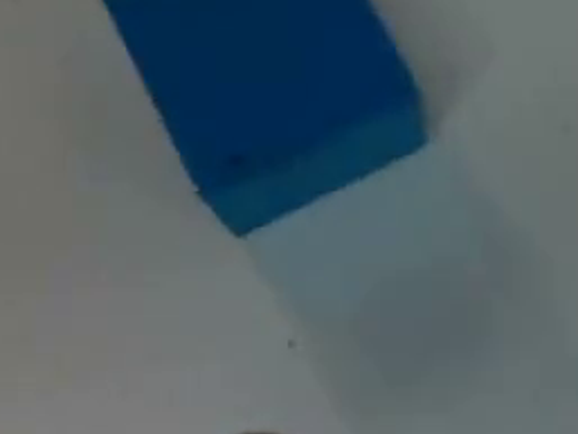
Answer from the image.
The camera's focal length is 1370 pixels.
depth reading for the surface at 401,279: 31.0 cm
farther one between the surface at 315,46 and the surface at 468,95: the surface at 468,95
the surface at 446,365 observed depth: 30.5 cm
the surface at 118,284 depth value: 31.6 cm
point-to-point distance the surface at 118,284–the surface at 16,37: 6.6 cm
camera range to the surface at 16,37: 33.0 cm
